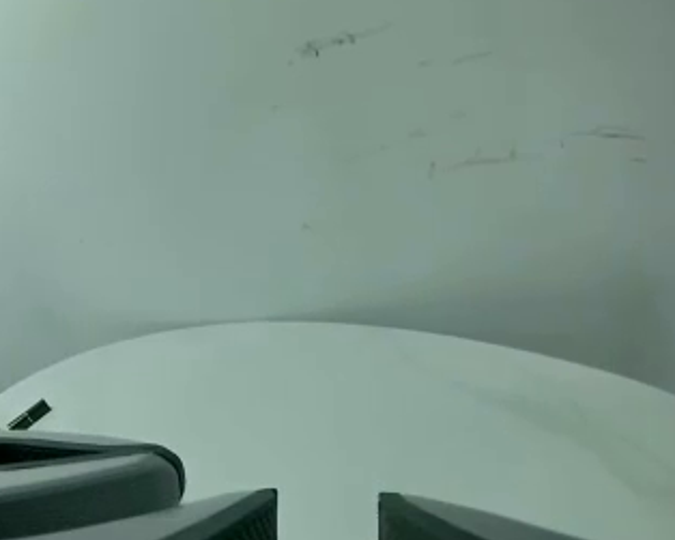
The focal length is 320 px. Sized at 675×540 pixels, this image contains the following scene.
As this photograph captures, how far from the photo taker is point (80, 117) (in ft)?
1.513

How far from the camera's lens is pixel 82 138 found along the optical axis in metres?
0.477

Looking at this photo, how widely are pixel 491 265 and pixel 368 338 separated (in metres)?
0.163

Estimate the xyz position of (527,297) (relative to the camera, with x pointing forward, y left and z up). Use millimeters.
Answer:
(347, -220, -26)

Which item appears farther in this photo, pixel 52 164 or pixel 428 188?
pixel 52 164

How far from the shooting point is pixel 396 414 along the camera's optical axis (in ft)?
0.809

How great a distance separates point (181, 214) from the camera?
0.468 meters

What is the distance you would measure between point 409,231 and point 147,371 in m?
0.411

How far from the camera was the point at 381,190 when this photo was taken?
0.366 m

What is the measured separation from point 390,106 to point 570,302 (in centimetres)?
29.2

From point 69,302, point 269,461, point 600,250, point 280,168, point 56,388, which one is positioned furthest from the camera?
point 69,302

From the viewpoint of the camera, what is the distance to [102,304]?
62.7 cm

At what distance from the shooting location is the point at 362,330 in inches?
15.45

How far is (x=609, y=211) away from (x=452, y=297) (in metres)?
0.198

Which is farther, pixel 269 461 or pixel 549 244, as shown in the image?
pixel 549 244

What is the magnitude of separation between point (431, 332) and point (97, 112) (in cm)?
60.8

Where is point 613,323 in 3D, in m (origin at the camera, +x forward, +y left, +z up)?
(0.317, -0.328, -0.049)

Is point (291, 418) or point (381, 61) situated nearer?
point (291, 418)

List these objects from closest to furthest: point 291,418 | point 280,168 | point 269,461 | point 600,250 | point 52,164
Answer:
point 269,461
point 291,418
point 600,250
point 280,168
point 52,164

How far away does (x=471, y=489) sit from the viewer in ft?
0.546

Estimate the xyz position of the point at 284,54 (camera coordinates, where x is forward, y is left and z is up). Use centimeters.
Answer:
(34.4, 5.7, 24.3)

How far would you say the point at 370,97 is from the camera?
335mm

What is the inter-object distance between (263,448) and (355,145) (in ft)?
1.045
